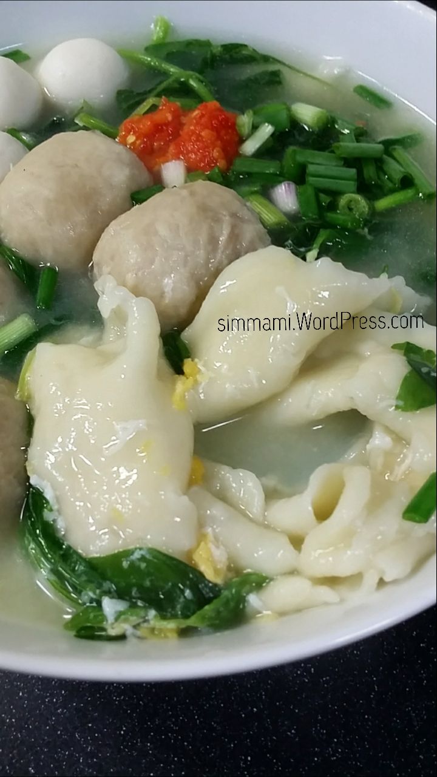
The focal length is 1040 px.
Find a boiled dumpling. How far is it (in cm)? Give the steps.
Location: (113, 436)
Edge pixels: (99, 282), (127, 546)
Size in pixels = sqrt((127 - 99)^2 + (546 - 282)^2) = 265 px
True size ≈ 5.8 cm
Distance from the camera = focal length * true size / size in pixels = 1040 * 5.8 / 265 = 22.8 cm
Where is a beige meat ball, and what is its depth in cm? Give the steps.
Location: (179, 246)
Edge pixels: (96, 277), (250, 210)
Size in pixels = sqrt((250 - 96)^2 + (277 - 210)^2) = 168 px
True size ≈ 4.1 cm
Distance from the camera = focal length * true size / size in pixels = 1040 * 4.1 / 168 = 25.4 cm
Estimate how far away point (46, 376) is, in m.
0.240
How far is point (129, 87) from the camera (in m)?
0.326
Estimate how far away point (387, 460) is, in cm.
22.7
